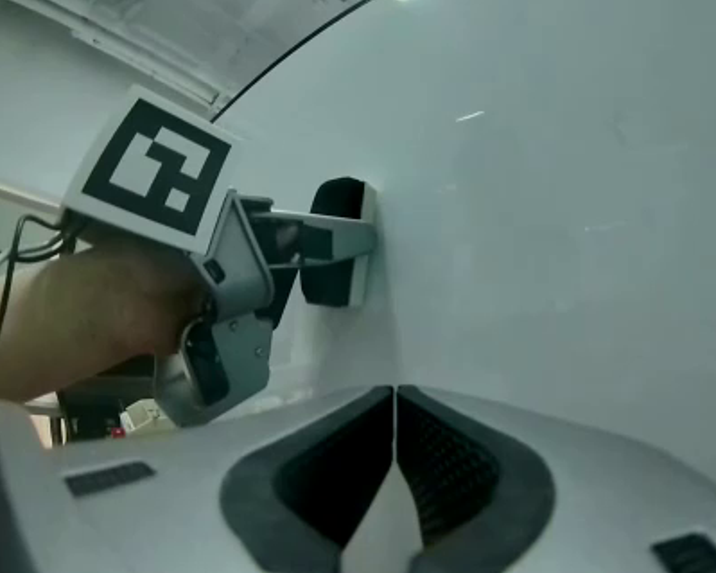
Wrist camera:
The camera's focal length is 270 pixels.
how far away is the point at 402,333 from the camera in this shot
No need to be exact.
205 mm.

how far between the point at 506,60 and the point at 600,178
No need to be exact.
143 mm.

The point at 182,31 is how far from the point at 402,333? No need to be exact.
3129 mm.

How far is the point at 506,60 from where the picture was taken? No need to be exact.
170 mm.

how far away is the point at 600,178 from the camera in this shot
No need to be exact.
127 mm.

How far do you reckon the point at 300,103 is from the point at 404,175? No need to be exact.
259 mm.

